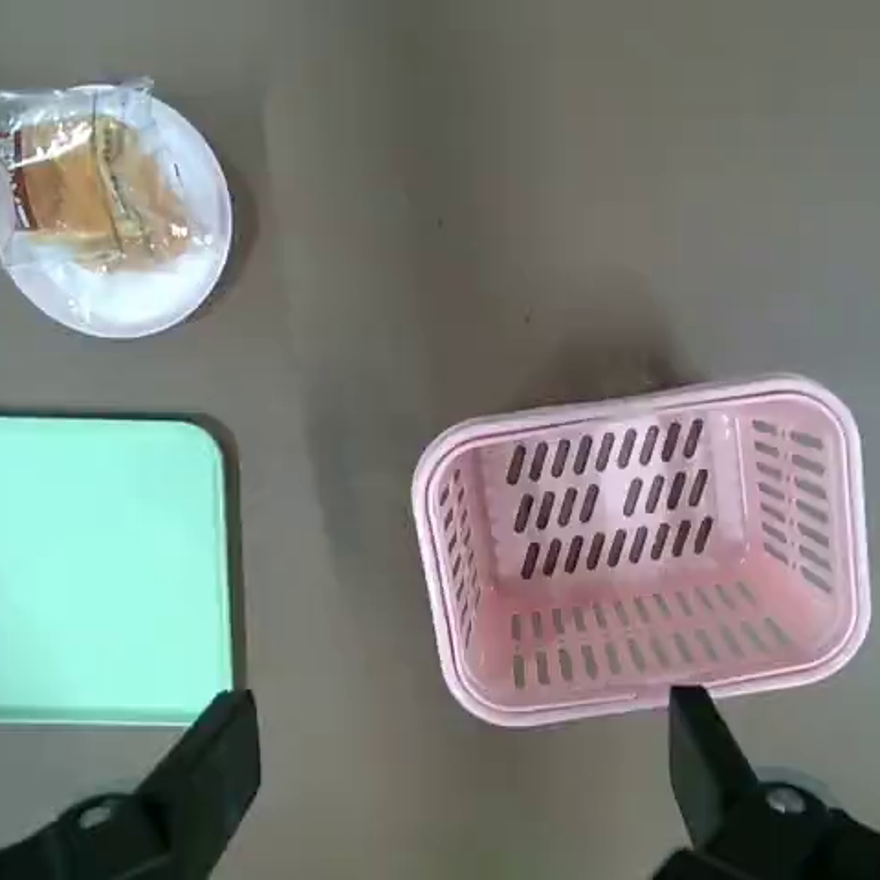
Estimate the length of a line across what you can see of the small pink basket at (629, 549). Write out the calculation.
Actual span ~ 27.5 cm
Edge pixels: (428, 583), (862, 518)
Span in pixels = sqrt((862 - 428)**2 + (583 - 518)**2) = 439 px
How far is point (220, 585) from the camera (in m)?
0.594
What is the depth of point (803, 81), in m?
0.535
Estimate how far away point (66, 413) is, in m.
0.575
